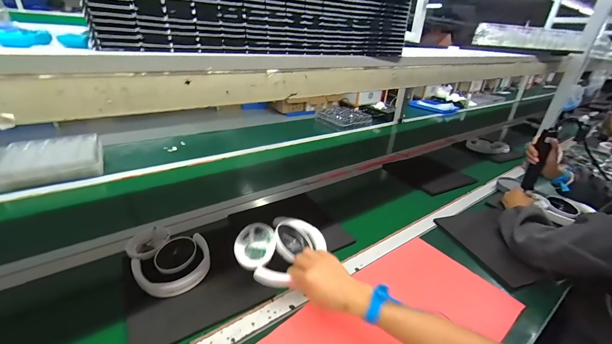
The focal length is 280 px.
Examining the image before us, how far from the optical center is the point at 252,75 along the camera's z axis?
348 millimetres

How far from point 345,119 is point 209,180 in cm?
80.5

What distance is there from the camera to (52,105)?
0.250 m

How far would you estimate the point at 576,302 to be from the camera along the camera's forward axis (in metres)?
0.695

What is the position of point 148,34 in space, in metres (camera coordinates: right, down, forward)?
(-0.162, -0.141, 0.286)

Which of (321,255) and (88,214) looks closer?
(321,255)

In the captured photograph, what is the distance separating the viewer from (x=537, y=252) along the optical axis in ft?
2.168

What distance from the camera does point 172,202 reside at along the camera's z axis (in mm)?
1324

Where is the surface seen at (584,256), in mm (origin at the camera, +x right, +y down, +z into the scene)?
(610, 185, 608)

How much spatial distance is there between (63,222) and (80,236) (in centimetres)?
9.2

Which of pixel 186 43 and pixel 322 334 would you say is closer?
pixel 186 43

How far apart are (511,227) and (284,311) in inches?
23.98

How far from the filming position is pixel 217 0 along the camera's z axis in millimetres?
308

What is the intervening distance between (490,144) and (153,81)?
1.512 metres

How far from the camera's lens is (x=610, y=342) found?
0.690 m

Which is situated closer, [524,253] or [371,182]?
[524,253]

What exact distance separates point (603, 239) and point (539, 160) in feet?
1.130

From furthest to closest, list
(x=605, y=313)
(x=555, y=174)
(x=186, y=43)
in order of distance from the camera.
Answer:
1. (x=555, y=174)
2. (x=605, y=313)
3. (x=186, y=43)

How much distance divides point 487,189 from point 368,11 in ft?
2.866

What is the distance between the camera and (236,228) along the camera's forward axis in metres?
0.785

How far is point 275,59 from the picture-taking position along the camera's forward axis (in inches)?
14.22

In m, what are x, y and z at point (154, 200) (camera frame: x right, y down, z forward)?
(-0.691, 0.131, 1.271)

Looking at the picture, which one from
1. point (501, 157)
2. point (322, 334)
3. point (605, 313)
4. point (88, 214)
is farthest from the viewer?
point (501, 157)
